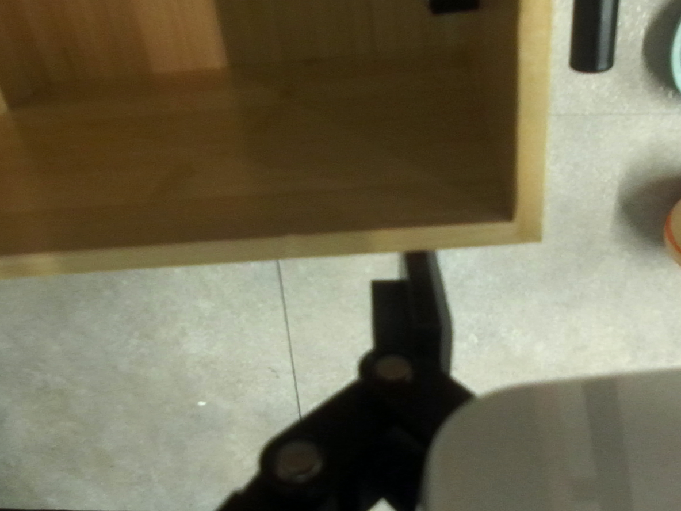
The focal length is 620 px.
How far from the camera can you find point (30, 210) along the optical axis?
15.7 centimetres

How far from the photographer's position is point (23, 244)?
143 mm

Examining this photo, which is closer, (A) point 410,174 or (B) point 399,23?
(A) point 410,174

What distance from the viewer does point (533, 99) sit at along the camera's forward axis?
0.115m

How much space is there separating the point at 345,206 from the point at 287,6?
0.124m

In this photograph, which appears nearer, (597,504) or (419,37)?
(597,504)

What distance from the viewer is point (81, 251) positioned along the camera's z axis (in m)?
0.138

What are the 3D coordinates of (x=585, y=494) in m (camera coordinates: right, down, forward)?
(0.027, 0.026, 0.068)

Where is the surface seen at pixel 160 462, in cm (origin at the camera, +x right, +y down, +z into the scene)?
(-11.6, 13.4, 41.4)

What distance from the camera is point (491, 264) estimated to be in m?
0.305

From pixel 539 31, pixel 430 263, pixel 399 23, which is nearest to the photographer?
pixel 539 31

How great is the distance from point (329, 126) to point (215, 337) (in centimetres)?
19.8

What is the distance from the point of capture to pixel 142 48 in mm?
243

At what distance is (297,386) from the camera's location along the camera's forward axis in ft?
1.195

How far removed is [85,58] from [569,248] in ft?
0.748

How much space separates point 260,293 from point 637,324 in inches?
7.78

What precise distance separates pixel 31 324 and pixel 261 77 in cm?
21.8

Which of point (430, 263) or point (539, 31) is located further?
point (430, 263)

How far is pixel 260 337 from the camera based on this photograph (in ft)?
1.135

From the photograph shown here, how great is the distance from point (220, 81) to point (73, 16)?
0.204ft

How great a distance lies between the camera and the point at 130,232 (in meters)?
0.141

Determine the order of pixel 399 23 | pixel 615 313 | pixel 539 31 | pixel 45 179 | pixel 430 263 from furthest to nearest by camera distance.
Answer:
1. pixel 615 313
2. pixel 399 23
3. pixel 45 179
4. pixel 430 263
5. pixel 539 31

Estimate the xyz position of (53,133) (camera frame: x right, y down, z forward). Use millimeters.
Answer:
(-92, -39, 204)
